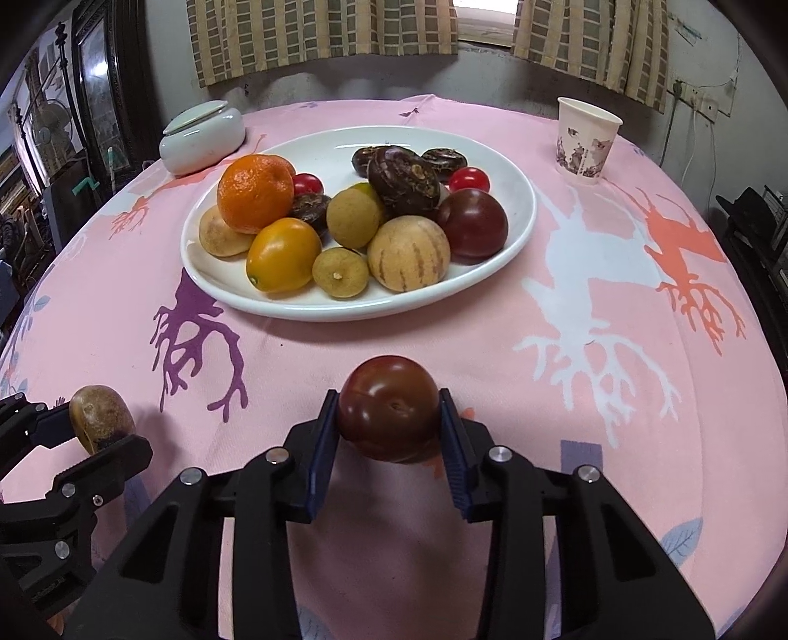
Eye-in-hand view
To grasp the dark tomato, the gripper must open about 1.4 inches.
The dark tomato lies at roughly 3.8 inches from the camera.
